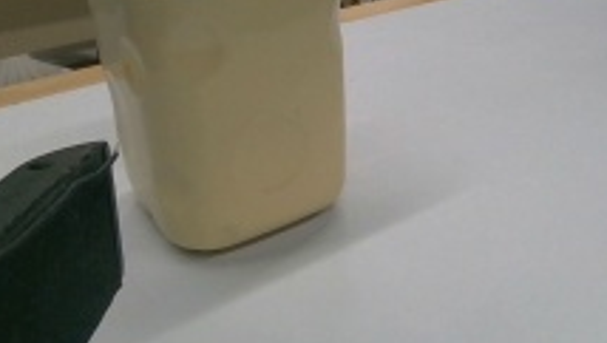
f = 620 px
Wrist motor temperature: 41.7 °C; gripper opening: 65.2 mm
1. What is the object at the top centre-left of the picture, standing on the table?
A cream-coloured plastic bottle or container
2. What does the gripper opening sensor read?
The gripper opening reads 65.2 mm.
3. What's the depth of the spot at (160, 58) in this frame? Tell me briefly.
20.4 cm from the camera.
4. Estimate how far from the lens the point located at (222, 89) is. Tell me briefly.
Roughly 21.7 cm from the viewpoint.
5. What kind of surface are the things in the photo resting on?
They are on a smooth, white or light grey tabletop with a wood-coloured edge.
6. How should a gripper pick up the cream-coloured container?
Grip it gently around its sides and keep it upright in case it holds liquid.
7. Compare the spot at (582, 72) with the spot at (15, 9): which one is closer to the camera? Tell me briefly.
the spot at (582, 72)
8. Estimate the camera's range to the spot at (469, 106). Tell me briefly.
36.2 cm.
